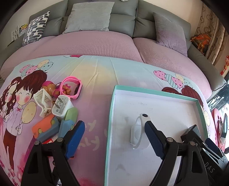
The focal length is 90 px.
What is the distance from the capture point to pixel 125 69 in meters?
0.271

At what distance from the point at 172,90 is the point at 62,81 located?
316 millimetres

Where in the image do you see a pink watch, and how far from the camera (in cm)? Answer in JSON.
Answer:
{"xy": [73, 89], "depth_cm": 19.7}

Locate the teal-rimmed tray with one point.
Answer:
(113,108)

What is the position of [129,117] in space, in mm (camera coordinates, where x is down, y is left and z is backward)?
(39, -31, -177)

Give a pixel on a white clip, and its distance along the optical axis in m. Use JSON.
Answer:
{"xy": [42, 100], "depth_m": 0.126}

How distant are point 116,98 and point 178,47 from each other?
0.848 m

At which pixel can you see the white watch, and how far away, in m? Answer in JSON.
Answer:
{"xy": [137, 133], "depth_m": 0.148}

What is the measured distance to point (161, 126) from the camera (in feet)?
0.560

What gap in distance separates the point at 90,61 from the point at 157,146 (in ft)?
0.972

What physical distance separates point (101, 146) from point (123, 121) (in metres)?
0.066

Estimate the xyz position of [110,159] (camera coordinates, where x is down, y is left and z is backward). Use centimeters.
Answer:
(10.5, 0.6, -12.7)

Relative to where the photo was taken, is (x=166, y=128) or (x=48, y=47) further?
(x=48, y=47)

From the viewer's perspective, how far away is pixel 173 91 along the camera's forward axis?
246mm

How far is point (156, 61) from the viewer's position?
0.389m

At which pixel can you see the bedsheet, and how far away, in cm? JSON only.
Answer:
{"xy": [97, 79], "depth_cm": 22.7}

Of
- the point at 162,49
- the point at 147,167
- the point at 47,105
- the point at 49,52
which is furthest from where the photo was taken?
the point at 162,49

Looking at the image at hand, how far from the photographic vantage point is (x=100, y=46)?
0.378 metres

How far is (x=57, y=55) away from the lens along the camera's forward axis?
32.0 centimetres

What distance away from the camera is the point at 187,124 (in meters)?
0.176

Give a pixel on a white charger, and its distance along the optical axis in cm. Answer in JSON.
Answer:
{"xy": [62, 106], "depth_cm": 13.6}

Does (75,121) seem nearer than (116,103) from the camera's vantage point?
Yes

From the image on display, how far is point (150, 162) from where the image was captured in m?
0.125
